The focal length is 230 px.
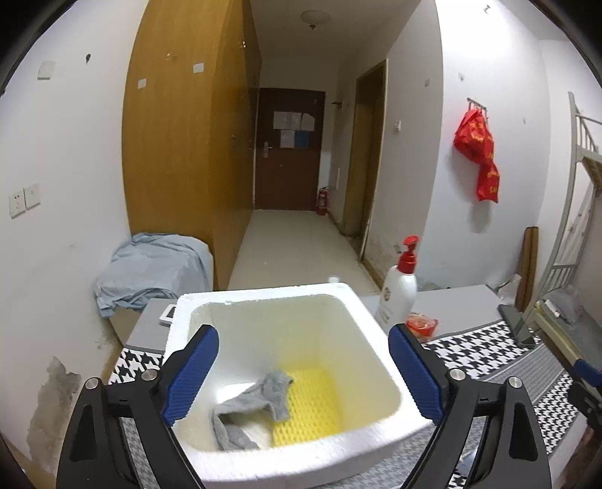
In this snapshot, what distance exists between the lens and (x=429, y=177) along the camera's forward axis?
118.4cm

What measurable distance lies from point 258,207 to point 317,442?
384.7 cm

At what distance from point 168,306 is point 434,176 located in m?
1.41

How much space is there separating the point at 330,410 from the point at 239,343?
12.8 centimetres

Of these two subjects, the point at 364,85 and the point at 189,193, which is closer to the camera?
the point at 189,193

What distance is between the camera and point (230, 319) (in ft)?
0.71

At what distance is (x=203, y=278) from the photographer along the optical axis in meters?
1.19

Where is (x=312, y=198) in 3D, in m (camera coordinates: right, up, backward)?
(0.164, 1.051, -3.779)

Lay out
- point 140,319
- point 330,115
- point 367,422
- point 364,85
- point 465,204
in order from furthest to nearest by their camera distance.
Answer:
point 330,115, point 364,85, point 465,204, point 140,319, point 367,422

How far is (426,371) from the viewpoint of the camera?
7.0cm

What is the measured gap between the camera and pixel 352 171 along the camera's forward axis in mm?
2570

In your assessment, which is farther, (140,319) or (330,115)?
(330,115)

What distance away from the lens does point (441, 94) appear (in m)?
0.90

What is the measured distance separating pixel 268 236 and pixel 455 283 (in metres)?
2.07

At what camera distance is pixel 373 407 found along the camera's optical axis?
0.514 feet

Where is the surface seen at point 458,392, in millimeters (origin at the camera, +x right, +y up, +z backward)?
(52, -43, -55)

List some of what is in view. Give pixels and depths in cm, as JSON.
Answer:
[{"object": "yellow mat", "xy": [312, 406], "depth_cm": 22.8}, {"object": "red bag", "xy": [479, 154], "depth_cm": 97.3}, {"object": "white foam box", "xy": [380, 334], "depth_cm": 18.2}, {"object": "grey sock", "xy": [260, 400], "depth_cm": 22.6}]

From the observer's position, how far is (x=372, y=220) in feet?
6.78
